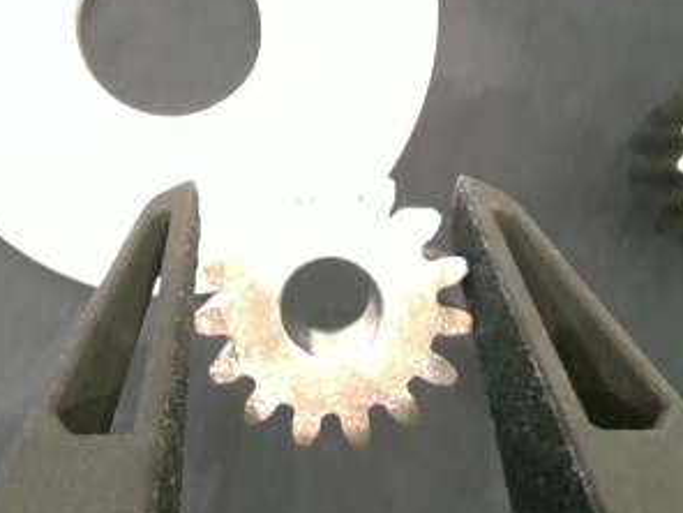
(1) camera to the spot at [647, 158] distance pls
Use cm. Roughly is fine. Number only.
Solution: 21
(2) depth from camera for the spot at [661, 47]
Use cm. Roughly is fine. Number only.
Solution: 21
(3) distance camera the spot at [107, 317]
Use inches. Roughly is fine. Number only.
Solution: 4
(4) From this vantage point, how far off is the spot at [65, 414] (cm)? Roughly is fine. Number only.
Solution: 8
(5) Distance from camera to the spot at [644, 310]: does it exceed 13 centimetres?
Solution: Yes.
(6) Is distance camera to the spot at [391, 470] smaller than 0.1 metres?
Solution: No.
